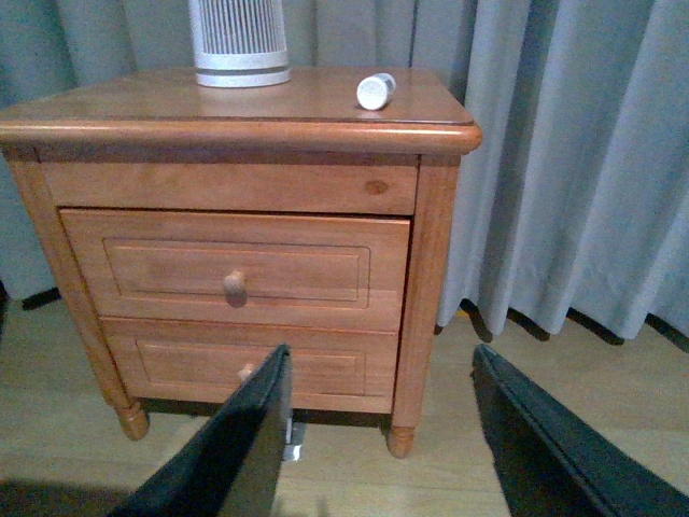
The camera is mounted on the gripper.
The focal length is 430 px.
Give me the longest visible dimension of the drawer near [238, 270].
Approximately 38.2 cm.

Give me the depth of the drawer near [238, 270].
Roughly 49.0 cm from the viewpoint.

